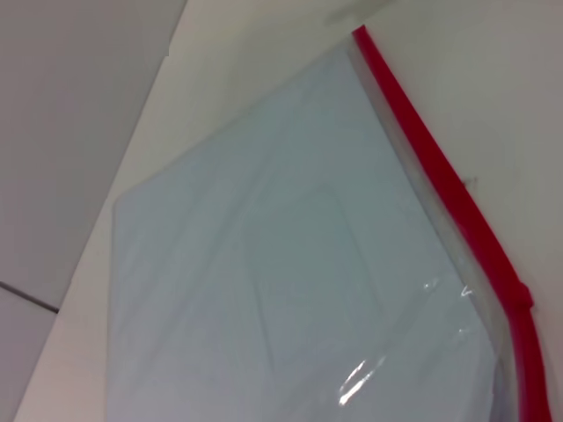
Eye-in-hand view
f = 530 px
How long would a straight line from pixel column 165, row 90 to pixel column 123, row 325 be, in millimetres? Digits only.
222
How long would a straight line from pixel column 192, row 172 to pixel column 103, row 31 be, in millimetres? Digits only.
160
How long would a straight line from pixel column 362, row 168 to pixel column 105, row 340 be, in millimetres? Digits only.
184
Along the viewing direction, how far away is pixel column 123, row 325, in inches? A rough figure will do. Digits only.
13
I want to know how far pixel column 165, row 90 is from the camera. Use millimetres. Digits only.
461
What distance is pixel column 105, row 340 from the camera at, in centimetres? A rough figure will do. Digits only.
32
